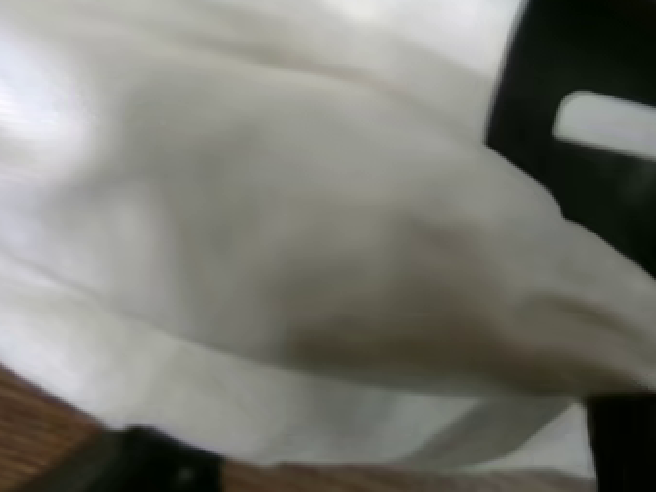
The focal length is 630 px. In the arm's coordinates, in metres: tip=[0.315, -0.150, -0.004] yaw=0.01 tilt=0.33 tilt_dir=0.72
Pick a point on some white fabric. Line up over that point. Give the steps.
White fabric: pixel (155, 20)
Going straight down, the gripper lands at: (388, 346)
Error right in the image: about -0.033 m
Error up in the image: about 0.053 m
Image right, in the arm's axes = (cos(yaw), sin(yaw)) = (cos(0.01), sin(0.01)) = (1.000, 0.010)
Image up, in the arm's axes = (-sin(yaw), cos(yaw)) = (-0.010, 1.000)
Move = error right * image right + error up * image up = -0.033 * (1.000, 0.010) + 0.053 * (-0.010, 1.000) = (-0.034, 0.053) m
Target = tip + move = (0.315, -0.150) + (-0.034, 0.053) = (0.281, -0.097) m
Distance to move = sqrt((-0.034)^2 + 0.053^2) = 0.063 m
Lined up already (within 0.02 m)? 0.063 >= 0.02, so no
